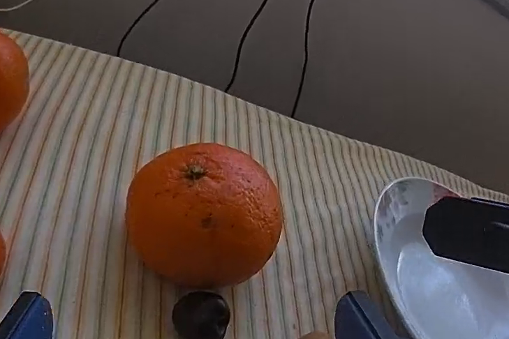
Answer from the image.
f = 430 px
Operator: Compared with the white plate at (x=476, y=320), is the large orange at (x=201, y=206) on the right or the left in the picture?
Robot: Left.
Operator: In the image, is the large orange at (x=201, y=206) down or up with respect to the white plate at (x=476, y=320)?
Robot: Up.
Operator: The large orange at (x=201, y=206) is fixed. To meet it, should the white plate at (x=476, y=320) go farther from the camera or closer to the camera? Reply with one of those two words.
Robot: Closer.
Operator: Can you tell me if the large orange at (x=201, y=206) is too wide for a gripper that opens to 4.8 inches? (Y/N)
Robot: N.
